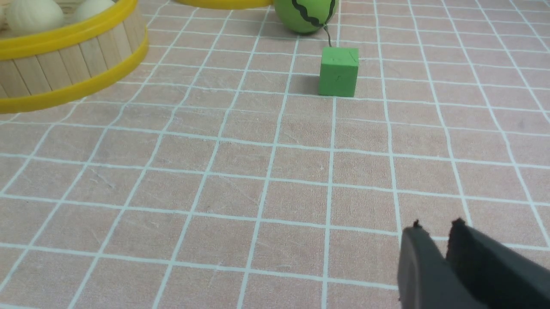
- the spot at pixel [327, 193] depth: 291 millimeters.
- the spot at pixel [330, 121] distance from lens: 353 millimeters.
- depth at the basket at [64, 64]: 360 millimeters.
